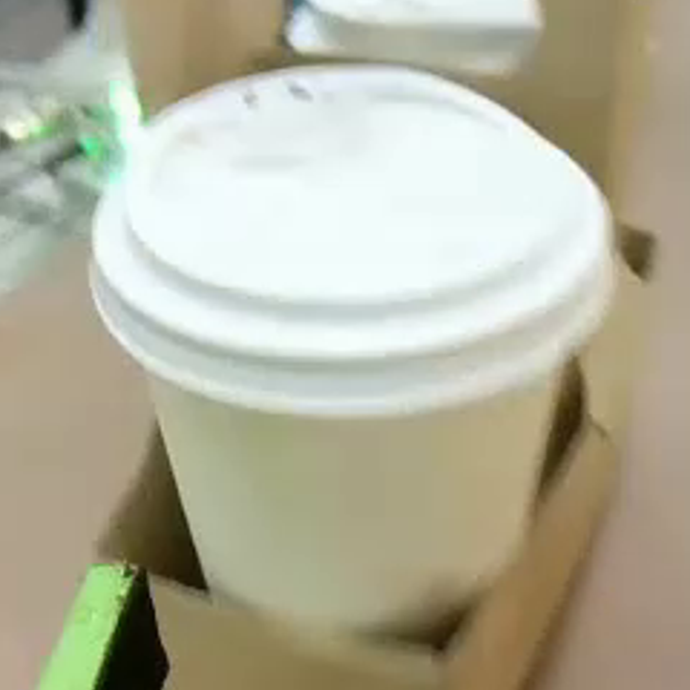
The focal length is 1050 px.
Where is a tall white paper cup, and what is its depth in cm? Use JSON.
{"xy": [357, 271], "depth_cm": 15.0}
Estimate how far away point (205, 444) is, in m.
0.174
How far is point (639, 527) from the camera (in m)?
0.338
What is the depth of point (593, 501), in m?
0.307
